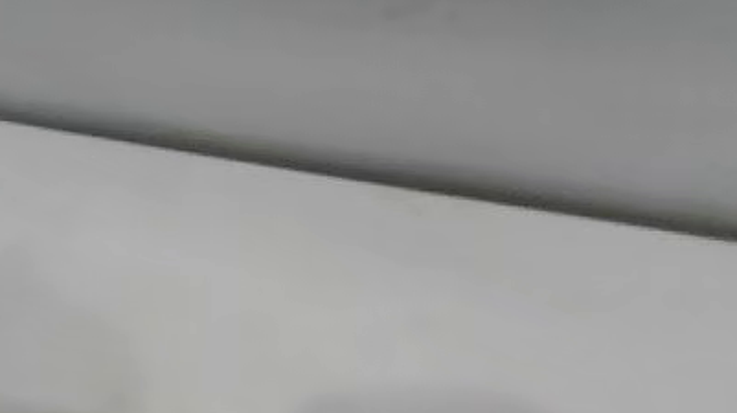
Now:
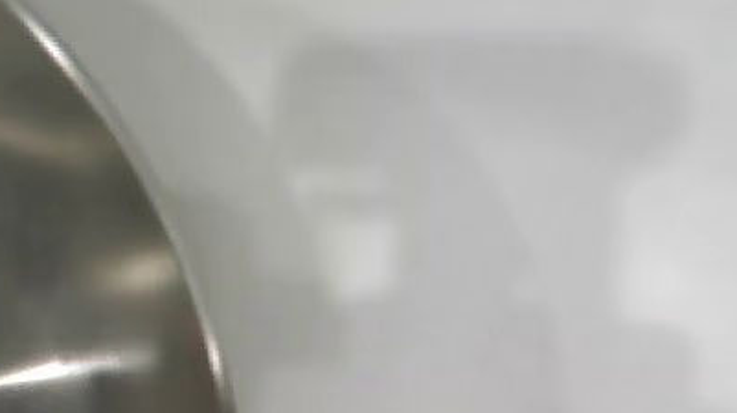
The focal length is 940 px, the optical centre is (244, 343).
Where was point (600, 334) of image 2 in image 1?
out of view
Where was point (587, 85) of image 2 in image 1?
out of view
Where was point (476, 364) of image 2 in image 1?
out of view
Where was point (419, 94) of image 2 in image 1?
out of view
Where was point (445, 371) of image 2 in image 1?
out of view
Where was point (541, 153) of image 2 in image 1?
out of view
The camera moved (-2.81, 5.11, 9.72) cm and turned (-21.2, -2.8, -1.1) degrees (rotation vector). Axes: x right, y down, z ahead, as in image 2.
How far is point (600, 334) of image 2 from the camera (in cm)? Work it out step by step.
In image 1: out of view, so can't triangulate
Depth ≈ 23.7 cm
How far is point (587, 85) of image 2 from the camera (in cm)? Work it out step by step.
In image 1: out of view, so can't triangulate
Depth ≈ 22.9 cm
